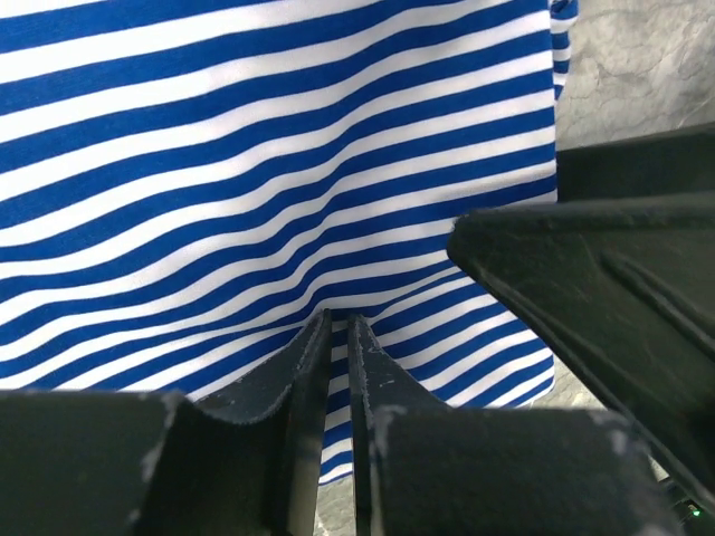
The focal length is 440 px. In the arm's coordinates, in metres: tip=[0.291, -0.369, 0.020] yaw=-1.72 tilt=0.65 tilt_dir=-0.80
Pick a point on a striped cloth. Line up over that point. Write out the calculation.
Striped cloth: at (227, 168)
Going straight down, the gripper lands at: (338, 322)
Gap right in the image ~ -0.031 m
Gap up in the image ~ 0.054 m
Image right, in the arm's axes = (cos(yaw), sin(yaw)) = (cos(-1.72), sin(-1.72)) = (-0.149, -0.989)
Image up, in the arm's axes = (-sin(yaw), cos(yaw)) = (0.989, -0.149)
Move = gap right * image right + gap up * image up = -0.031 * (-0.149, -0.989) + 0.054 * (0.989, -0.149) = (0.058, 0.023) m
Target = tip + move = (0.291, -0.369) + (0.058, 0.023) = (0.349, -0.346) m
Distance to move = sqrt(0.058**2 + 0.023**2) = 0.062 m
Lined up before the move (within 0.02 m)? 0.062 >= 0.02, so no
